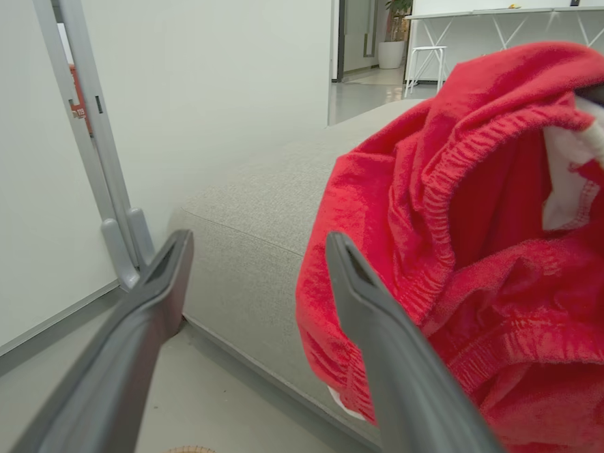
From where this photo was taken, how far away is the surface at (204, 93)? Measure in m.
~0.933 metres

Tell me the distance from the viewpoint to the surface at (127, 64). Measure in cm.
~73.0 centimetres

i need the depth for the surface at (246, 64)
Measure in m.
~1.040 metres

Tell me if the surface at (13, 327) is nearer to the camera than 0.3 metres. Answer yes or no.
no

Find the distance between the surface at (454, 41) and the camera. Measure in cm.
~428.1 centimetres

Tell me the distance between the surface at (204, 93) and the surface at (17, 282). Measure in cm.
~67.5 centimetres

